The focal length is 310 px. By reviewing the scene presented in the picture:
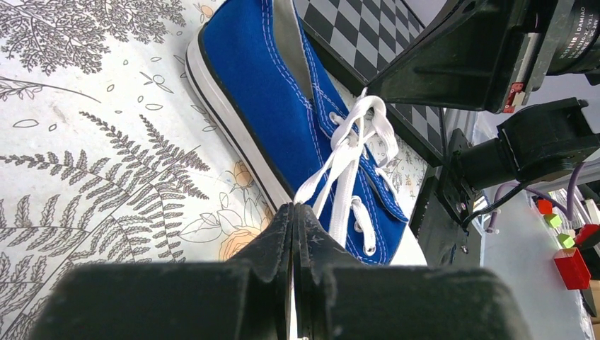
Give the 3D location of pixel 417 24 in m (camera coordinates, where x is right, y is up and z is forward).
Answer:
(0.205, 0.263, 0.535)

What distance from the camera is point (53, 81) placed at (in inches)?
5.90

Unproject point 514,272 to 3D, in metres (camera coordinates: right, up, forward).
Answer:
(0.333, -0.155, 0.470)

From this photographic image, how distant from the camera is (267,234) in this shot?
0.101 meters

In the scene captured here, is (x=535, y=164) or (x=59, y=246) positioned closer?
(x=59, y=246)

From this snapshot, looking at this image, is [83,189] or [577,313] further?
[577,313]

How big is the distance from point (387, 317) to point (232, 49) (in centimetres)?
18.0

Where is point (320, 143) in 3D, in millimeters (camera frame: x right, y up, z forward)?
(12, 18, 189)

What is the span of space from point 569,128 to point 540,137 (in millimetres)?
27

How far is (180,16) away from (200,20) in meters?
0.016

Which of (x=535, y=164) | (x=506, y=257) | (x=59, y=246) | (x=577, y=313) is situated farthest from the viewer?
(x=577, y=313)

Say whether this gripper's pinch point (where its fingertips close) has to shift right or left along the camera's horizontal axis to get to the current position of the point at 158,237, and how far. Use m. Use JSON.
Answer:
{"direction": "left", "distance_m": 0.071}

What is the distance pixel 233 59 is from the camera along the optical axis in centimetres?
18.0

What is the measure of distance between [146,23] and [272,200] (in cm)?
14.2

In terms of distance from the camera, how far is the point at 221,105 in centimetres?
19.2

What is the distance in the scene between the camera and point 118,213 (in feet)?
0.486

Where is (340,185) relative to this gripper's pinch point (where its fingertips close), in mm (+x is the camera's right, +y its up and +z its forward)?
(25, 11, 25)

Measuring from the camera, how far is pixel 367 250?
19.7 centimetres

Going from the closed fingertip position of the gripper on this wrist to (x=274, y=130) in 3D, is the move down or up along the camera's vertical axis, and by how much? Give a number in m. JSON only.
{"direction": "up", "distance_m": 0.045}

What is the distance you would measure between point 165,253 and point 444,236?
1.034 feet

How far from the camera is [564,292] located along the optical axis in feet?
2.004

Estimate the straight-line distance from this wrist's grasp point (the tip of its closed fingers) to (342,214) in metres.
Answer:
0.032

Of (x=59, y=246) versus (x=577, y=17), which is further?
(x=577, y=17)

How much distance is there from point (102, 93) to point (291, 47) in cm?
11.2

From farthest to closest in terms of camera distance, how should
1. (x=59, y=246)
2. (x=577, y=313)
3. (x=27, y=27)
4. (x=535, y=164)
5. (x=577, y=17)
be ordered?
(x=577, y=313) → (x=535, y=164) → (x=577, y=17) → (x=27, y=27) → (x=59, y=246)

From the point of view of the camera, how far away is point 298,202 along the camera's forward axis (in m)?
0.152

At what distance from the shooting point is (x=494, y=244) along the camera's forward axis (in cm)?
45.6
